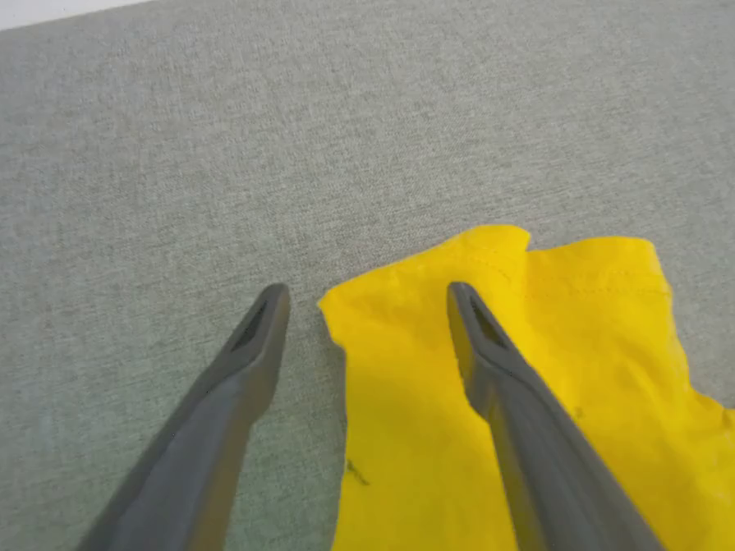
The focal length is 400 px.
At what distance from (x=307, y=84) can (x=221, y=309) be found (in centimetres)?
8.5

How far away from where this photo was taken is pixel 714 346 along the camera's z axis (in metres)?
0.140

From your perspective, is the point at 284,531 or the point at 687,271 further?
the point at 687,271

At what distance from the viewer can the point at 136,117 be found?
130 mm

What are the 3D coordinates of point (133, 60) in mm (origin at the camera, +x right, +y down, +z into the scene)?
(-83, -76, 135)

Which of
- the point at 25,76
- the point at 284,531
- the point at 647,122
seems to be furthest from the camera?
the point at 647,122

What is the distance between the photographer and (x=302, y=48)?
0.145 m

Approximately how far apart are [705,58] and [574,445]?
0.197m

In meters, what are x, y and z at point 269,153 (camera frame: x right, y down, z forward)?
(-0.033, -0.041, 0.134)

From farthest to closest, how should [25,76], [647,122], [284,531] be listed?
[647,122] > [25,76] > [284,531]

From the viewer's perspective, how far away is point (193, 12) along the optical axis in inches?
5.66

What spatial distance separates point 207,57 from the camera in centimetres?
13.9

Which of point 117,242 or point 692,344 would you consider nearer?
point 117,242

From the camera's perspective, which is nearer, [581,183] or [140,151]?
[140,151]

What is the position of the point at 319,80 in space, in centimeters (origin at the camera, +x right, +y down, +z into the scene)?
(-1.7, -7.1, 14.3)

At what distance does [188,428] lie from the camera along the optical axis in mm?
68

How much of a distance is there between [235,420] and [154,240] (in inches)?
2.90

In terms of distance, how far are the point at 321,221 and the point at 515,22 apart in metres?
0.119

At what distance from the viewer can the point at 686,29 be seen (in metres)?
0.174

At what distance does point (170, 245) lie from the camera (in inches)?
4.79

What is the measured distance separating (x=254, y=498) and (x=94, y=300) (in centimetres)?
7.4

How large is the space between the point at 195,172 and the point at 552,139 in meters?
0.130

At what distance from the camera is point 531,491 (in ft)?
0.207
